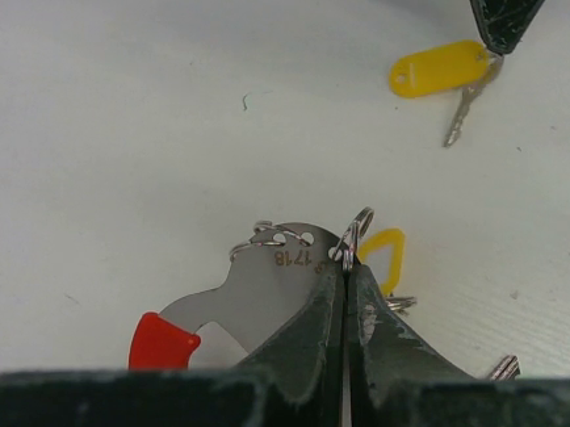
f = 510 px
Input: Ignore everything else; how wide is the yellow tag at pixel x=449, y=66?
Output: 2.2 cm
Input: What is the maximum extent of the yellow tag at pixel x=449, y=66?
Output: 5.0 cm
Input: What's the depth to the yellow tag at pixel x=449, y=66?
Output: 25.0 cm
